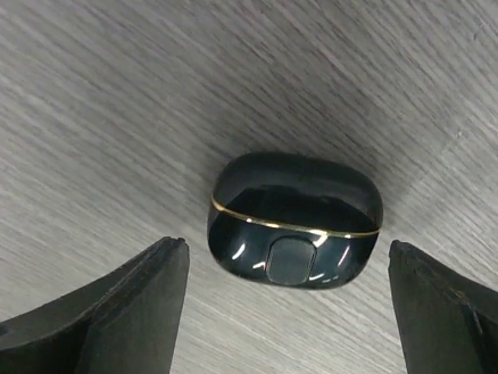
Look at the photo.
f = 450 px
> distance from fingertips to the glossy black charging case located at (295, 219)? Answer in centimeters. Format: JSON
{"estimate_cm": 2}
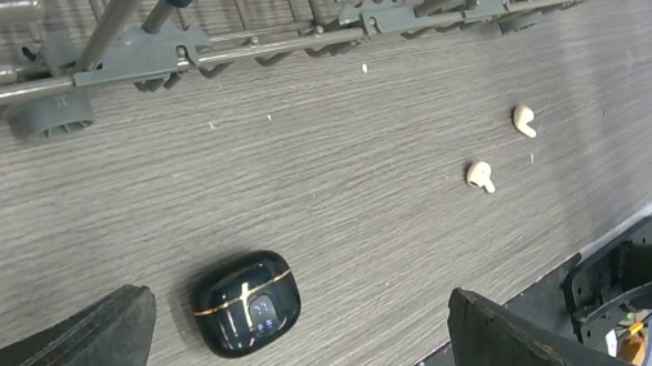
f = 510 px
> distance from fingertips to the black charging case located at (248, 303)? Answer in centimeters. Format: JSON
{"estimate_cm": 9}
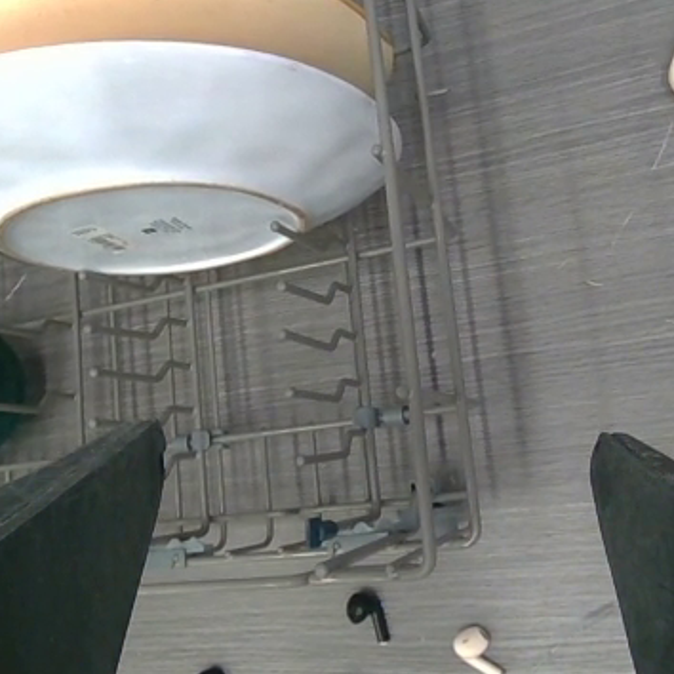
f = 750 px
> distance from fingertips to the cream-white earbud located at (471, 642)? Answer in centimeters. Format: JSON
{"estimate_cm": 28}
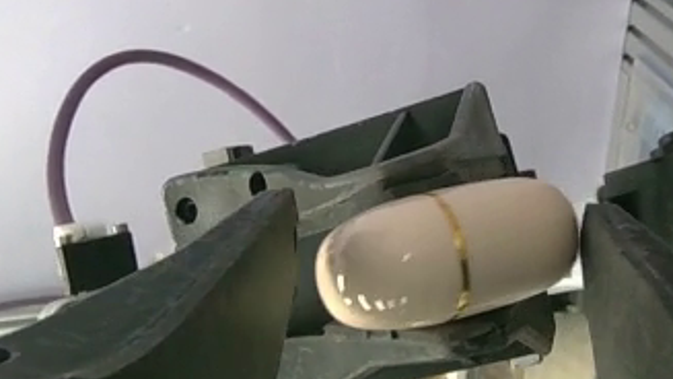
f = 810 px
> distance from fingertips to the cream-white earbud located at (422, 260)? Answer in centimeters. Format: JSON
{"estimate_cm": 2}
